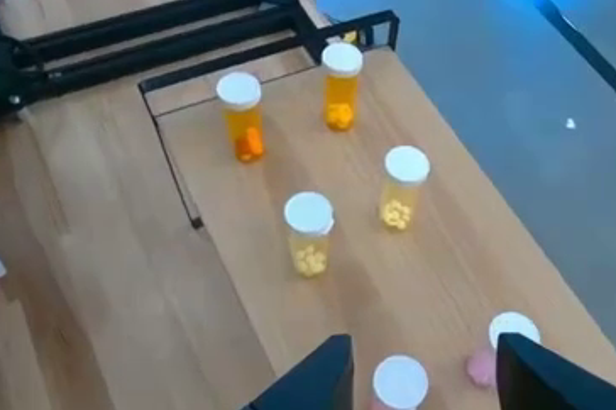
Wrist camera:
Question: does the gripper need to shift left to line up with the yellow bottle at (342, 56)
Format: JSON
Answer: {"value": true}

Question: does the gripper need to shift left to line up with the white cap at (237, 85)
Format: JSON
Answer: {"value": true}

Question: For alignment with the white cap at (237, 85), how much vertical motion in the tool frame does the gripper need? (in inches) Format: JSON Positive means up.
Answer: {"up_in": 1.5}

